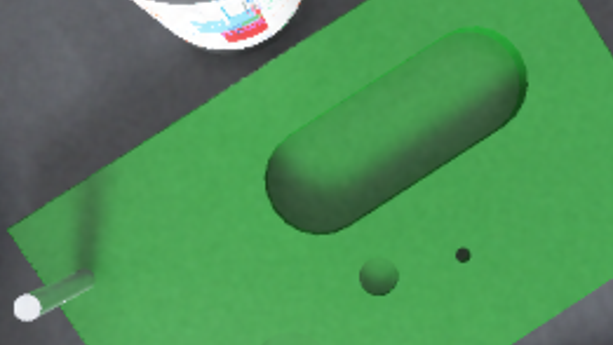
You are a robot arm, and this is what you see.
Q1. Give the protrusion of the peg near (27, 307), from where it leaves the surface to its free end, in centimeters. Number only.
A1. 5

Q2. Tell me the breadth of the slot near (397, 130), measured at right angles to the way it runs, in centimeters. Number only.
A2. 3

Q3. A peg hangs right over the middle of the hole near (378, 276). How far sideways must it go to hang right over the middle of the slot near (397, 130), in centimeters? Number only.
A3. 4

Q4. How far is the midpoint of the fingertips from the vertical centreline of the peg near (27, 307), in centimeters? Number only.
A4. 8

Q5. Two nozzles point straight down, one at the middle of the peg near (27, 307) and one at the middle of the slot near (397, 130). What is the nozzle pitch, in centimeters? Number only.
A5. 10

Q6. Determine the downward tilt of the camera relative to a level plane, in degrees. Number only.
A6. 88

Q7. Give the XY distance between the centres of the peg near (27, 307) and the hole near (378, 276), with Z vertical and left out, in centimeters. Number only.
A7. 8

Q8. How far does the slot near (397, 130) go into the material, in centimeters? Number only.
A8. 1

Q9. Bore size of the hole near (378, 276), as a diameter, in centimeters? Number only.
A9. 1

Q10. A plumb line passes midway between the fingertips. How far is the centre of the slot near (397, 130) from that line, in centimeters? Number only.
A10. 6

